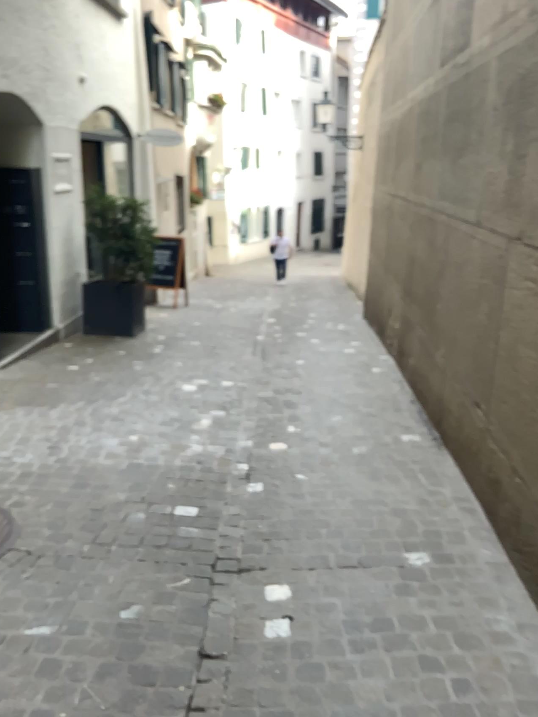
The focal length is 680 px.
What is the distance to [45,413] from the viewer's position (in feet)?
15.1

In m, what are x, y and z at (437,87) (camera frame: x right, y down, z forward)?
(1.08, -1.74, 4.31)

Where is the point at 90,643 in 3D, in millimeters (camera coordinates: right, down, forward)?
(-593, 945, 2290)

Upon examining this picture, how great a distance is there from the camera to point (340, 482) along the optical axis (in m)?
3.65

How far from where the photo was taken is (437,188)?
4.30 meters

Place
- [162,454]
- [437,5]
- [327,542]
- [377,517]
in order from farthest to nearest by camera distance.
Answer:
[437,5], [162,454], [377,517], [327,542]

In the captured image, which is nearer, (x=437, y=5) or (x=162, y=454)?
(x=162, y=454)

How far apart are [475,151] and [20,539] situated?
2848mm

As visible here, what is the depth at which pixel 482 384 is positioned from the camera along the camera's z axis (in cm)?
336

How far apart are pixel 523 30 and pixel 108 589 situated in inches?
111

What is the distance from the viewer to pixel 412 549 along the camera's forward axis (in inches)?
116

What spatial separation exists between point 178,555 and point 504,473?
1.37 meters

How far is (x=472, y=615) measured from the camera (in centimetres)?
246

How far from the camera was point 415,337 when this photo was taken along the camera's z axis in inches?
193

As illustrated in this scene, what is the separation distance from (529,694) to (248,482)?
1848 millimetres

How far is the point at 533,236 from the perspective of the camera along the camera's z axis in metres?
2.61

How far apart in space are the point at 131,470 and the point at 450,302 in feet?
6.58

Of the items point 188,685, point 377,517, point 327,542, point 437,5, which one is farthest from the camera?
point 437,5

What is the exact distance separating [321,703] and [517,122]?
2.33 meters

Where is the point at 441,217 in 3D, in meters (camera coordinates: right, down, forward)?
(1.08, -0.88, 4.24)

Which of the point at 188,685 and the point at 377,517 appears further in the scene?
the point at 377,517

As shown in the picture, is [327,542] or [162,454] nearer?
[327,542]

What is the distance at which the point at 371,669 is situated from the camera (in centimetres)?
219
